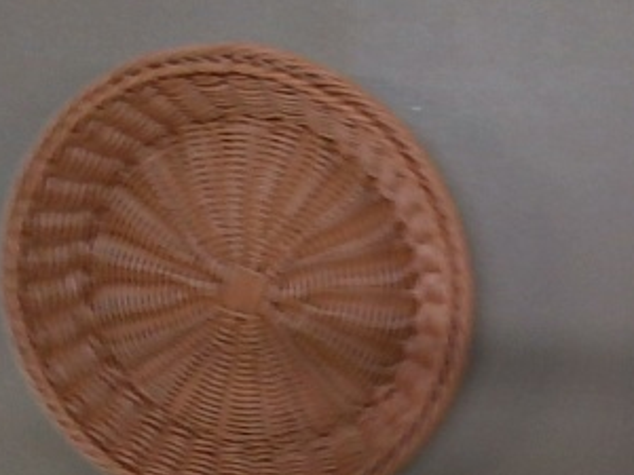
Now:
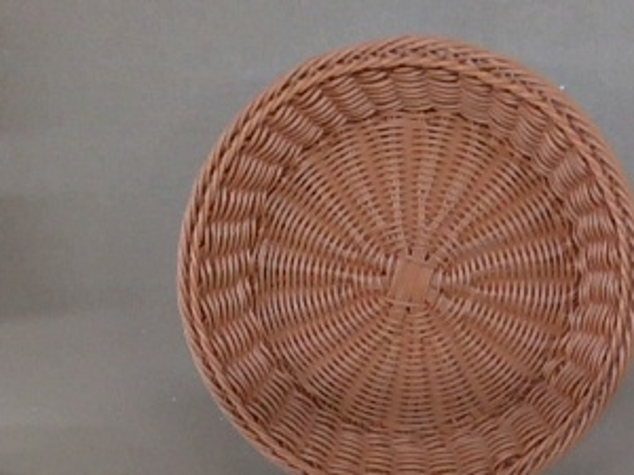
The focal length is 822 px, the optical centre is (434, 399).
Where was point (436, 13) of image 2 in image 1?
[292, 19]
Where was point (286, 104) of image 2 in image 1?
[116, 99]
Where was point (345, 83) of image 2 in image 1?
[181, 84]
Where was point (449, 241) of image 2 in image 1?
[284, 256]
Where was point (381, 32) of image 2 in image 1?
[235, 33]
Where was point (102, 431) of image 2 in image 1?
out of view
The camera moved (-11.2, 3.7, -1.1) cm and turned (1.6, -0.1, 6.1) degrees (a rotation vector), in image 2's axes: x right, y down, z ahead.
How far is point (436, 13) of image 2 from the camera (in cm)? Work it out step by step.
In image 1: (292, 19)
Lens distortion: small
Without the rotation = (292, 19) rotated by (-1.6, 0.1, -6.1) degrees = (257, 63)
Shift in x = 257 - 436 = -179 px
Pixels from centre = 257 - 434 = -177 px
Depth = (focal length * move right - pixels from centre * move ahead) / shift = (822 * (-11.2) - (-177) * (-1.1)) / (-179) = (-9206.4 - 194.7) / (-179) = -9401.1 / (-179) = 52.5 cm
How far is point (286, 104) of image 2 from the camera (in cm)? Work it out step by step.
In image 1: (116, 99)
Lens distortion: small
Without the rotation = (116, 99) rotated by (-1.6, 0.1, -6.1) degrees = (92, 160)
Shift in x = 92 - 286 = -194 px
Pixels from centre = 92 - 434 = -342 px
Depth = (focal length * move right - pixels from centre * move ahead) / shift = (822 * (-11.2) - (-342) * (-1.1)) / (-194) = (-9206.4 - 376.2) / (-194) = -9582.6 / (-194) = 49.4 cm
